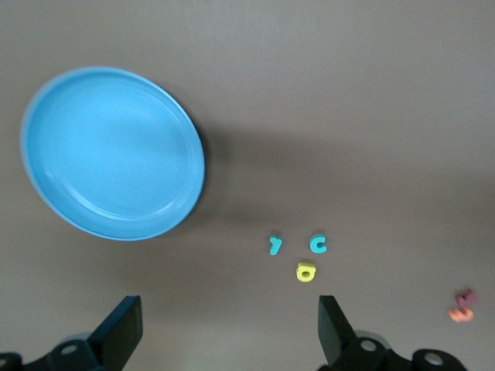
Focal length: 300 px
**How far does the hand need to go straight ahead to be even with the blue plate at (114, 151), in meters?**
0.19 m.

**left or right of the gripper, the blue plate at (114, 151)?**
Left.

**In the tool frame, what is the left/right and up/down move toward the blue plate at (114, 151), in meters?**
0.15 m to the left and 0.09 m up.

